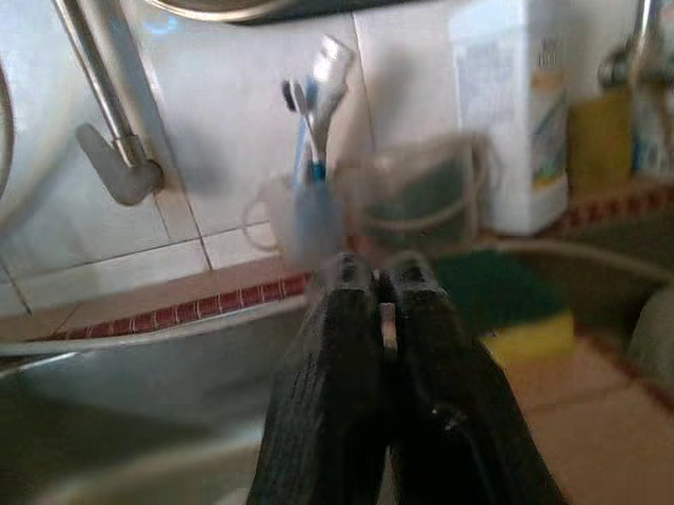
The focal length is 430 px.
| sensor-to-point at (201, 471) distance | 38.0 cm. |
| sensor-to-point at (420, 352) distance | 6.4 cm. |
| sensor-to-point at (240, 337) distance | 36.4 cm. |
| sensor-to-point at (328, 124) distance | 33.4 cm. |
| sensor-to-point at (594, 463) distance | 16.9 cm. |
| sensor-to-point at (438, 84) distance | 39.9 cm. |
